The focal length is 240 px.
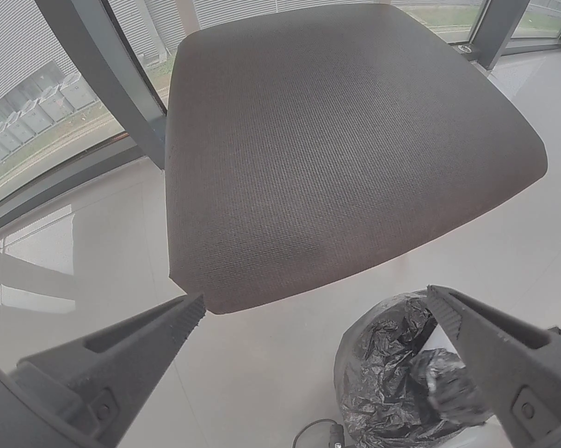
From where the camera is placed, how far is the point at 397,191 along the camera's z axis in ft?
0.52

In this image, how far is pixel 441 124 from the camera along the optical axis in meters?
0.17

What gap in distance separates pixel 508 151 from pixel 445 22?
3.306 feet

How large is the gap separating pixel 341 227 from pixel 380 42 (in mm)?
246

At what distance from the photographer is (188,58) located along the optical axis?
0.810ft

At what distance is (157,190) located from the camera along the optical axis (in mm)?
686

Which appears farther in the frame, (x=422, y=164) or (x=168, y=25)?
(x=168, y=25)

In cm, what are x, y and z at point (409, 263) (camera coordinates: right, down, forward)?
(31.8, 10.9, 55.6)

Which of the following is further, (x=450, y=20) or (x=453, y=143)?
(x=450, y=20)

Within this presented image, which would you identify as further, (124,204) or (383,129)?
(124,204)

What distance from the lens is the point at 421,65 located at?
0.20 m

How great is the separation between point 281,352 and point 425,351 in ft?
1.04

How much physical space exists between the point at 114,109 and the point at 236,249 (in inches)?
21.50

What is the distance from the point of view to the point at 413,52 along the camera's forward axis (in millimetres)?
210

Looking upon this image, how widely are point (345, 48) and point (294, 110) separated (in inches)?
4.83

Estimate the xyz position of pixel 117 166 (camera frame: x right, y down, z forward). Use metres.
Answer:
(-0.547, -0.166, 0.703)

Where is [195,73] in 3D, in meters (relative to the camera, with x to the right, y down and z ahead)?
(-0.101, -0.165, 0.231)

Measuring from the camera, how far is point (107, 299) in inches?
22.80

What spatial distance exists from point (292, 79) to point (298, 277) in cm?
18.5

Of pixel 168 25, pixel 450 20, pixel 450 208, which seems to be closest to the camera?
pixel 450 208

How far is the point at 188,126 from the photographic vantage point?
201 millimetres

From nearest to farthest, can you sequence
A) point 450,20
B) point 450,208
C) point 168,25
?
1. point 450,208
2. point 168,25
3. point 450,20

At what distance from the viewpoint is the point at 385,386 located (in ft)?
0.92
